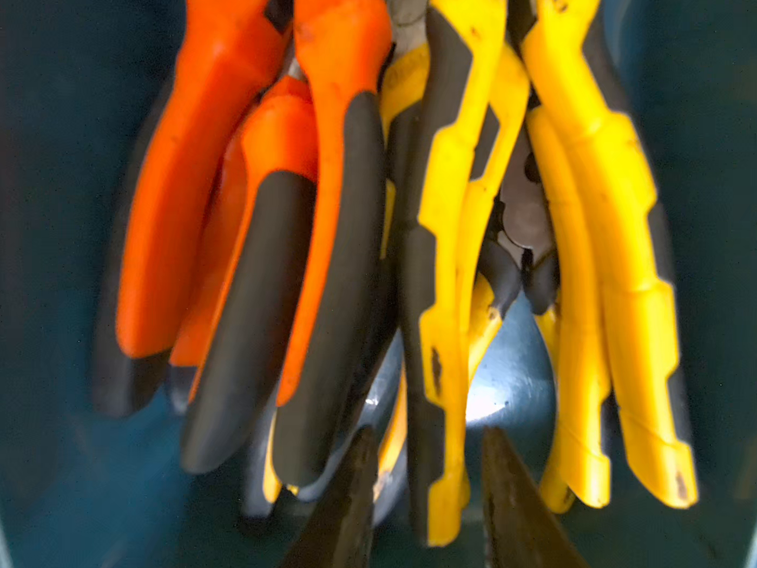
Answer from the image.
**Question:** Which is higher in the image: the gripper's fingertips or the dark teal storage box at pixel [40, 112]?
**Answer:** the dark teal storage box at pixel [40, 112]

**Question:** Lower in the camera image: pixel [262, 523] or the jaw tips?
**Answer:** pixel [262, 523]

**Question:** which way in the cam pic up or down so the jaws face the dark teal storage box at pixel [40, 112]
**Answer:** up

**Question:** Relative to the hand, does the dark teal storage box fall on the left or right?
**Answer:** left

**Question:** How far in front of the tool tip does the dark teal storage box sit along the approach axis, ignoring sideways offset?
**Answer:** 0.014 m

